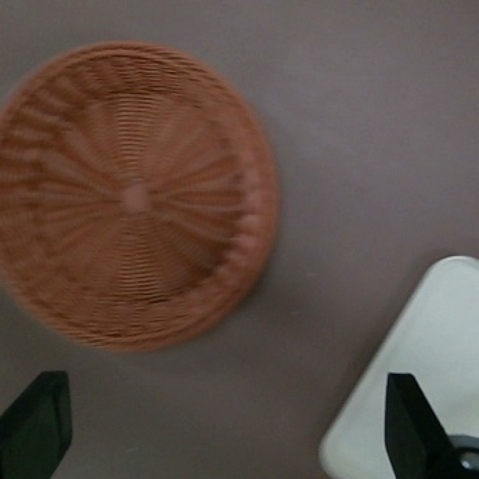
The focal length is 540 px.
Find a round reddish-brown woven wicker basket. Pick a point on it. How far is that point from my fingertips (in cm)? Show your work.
Where the fingertips would meet: pixel (232, 378), depth: about 16.3 cm
Round reddish-brown woven wicker basket: pixel (128, 184), depth: about 55.1 cm
Forward = object depth - fingertip depth = 55.1 - 16.3 = 38.8 cm
Right of the fingertips: about -13.6 cm
Down from the fingertips: about -7.5 cm
Distance = sqrt(forward^2 + right^2 + down^2) = sqrt(38.8^2 + (-13.6)^2 + (-7.5)^2) = 41.8 cm
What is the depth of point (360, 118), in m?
0.537
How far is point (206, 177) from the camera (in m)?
0.543
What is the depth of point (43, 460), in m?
0.132
